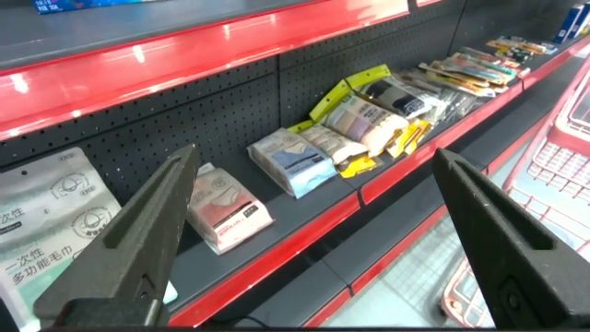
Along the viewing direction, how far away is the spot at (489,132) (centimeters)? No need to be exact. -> 151
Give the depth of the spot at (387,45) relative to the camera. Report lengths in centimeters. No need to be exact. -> 96
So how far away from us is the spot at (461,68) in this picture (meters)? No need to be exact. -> 1.08
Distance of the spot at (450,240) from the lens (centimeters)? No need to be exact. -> 122
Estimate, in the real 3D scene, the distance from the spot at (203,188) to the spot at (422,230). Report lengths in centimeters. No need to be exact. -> 86
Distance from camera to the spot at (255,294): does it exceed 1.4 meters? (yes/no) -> no
